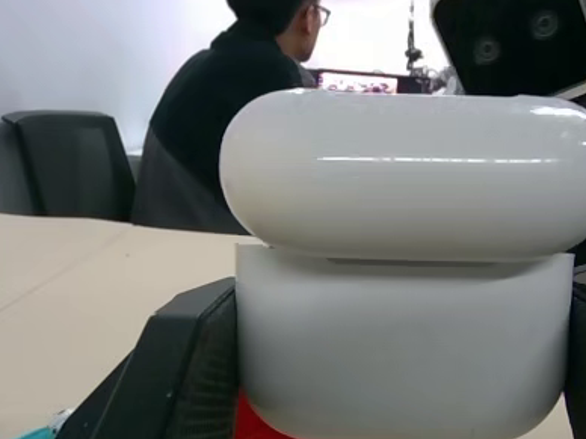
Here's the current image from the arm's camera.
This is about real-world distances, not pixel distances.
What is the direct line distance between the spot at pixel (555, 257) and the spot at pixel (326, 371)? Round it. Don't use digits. four centimetres
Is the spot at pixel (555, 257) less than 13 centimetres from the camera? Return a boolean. true
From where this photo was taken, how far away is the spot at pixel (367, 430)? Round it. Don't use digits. nine centimetres
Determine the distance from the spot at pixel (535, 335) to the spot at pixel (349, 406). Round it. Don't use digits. three centimetres
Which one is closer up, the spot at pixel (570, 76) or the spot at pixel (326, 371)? the spot at pixel (326, 371)
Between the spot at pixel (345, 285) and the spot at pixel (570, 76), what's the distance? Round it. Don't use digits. twelve centimetres
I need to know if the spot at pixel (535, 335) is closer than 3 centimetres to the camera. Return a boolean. false
